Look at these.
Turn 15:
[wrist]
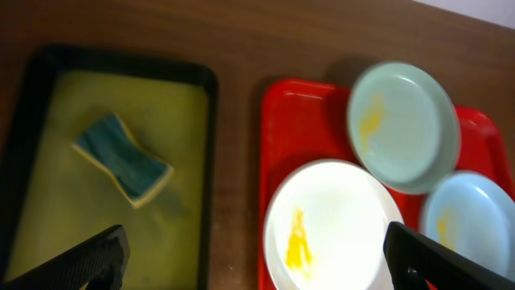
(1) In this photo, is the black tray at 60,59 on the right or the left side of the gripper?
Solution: Left.
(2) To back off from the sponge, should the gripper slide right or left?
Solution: Right.
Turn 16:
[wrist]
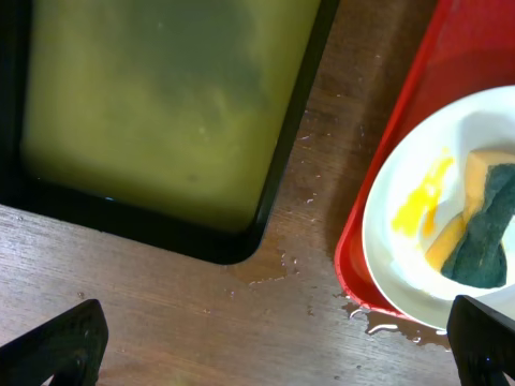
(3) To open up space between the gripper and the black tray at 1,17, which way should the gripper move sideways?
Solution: Right.
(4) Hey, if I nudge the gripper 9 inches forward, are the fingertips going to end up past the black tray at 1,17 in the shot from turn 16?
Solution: Yes.
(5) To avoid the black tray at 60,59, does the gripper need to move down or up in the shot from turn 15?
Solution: Down.
